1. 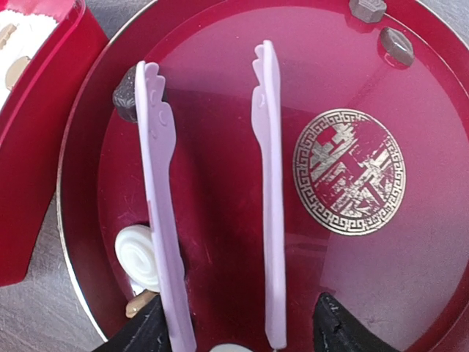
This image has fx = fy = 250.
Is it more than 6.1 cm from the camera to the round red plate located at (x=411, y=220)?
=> yes
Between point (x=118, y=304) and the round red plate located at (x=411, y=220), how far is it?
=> 16.4 cm
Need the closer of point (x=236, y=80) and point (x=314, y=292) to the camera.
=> point (x=314, y=292)
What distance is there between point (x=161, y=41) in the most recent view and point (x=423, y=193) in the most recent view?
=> 18.7 cm
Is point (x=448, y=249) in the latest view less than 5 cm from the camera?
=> no
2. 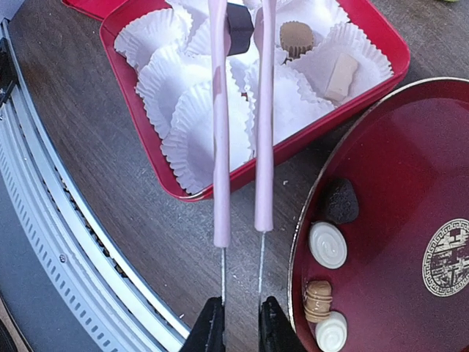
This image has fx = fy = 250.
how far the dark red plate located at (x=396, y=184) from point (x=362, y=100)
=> 8.2 cm
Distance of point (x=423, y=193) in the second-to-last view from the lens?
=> 12.0 cm
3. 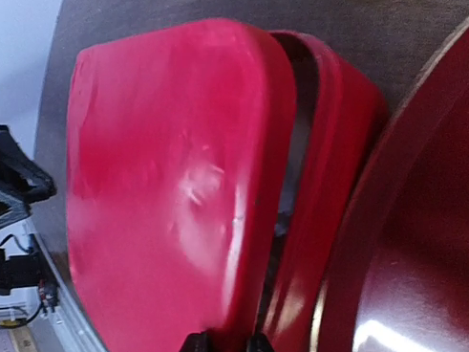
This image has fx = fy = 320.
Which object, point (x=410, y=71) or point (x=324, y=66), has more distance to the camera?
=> point (x=410, y=71)
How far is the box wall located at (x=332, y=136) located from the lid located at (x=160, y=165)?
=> 6.0 cm
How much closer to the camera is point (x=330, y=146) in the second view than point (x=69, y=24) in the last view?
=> 29.0 cm
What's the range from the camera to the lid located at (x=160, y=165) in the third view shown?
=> 11.5 cm
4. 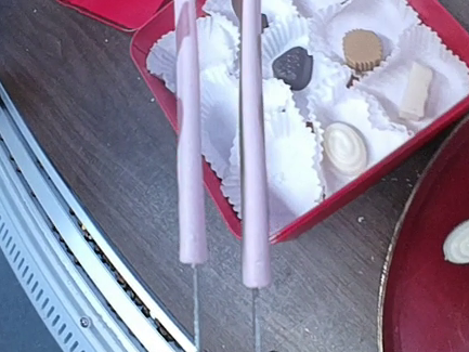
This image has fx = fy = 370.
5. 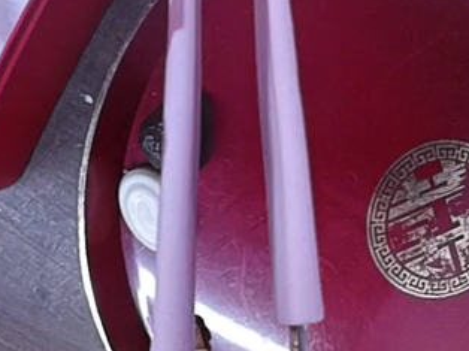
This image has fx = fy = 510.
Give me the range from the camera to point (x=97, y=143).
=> 19.1 cm
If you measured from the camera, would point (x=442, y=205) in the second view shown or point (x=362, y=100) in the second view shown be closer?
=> point (x=362, y=100) in the second view shown
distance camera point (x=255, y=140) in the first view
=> 12.6 cm
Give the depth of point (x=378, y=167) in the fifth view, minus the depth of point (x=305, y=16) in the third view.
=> 4.7 cm
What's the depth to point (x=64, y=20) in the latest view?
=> 17.7 cm
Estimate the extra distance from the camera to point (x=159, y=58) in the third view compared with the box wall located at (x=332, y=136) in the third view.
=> 2.2 cm
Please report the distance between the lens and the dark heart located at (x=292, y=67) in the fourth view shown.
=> 24.9 cm
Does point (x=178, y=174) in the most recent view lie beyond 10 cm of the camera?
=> no
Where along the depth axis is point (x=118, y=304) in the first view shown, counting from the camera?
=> 10.3 cm
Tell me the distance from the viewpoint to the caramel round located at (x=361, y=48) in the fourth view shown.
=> 23.1 cm
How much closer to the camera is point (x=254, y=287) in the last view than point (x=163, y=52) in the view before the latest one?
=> 6.3 cm
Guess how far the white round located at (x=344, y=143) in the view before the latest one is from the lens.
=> 23.3 cm
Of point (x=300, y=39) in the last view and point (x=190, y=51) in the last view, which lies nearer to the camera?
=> point (x=190, y=51) in the last view
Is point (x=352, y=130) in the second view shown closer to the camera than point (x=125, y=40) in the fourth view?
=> yes
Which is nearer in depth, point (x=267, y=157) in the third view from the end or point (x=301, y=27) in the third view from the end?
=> point (x=267, y=157) in the third view from the end
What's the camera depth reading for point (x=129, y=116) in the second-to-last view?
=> 32.0 cm
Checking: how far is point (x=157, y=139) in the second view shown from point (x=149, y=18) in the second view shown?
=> 12.6 cm
